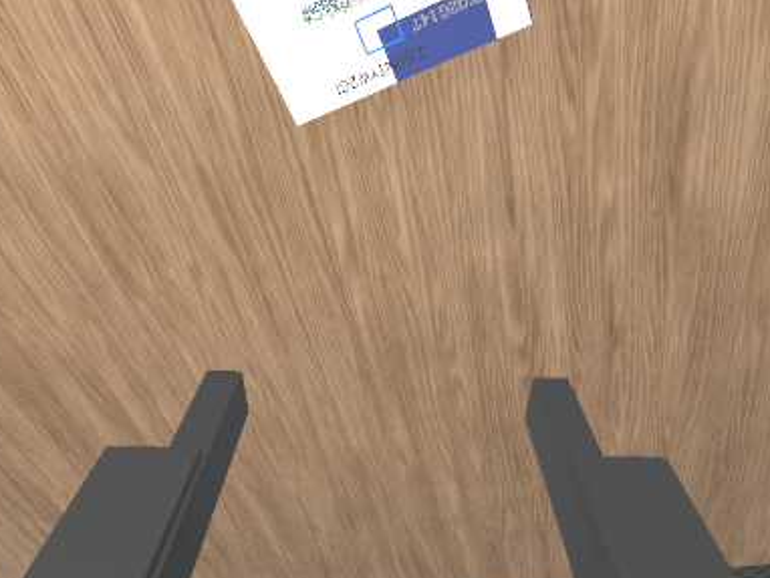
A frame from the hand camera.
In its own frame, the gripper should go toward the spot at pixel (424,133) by 0.021m right and 0.009m up.
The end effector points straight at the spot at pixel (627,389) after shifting 0.205m right and 0.215m down.
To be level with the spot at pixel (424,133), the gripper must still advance 0.211m.
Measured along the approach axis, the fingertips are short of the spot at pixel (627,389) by 0.212m.
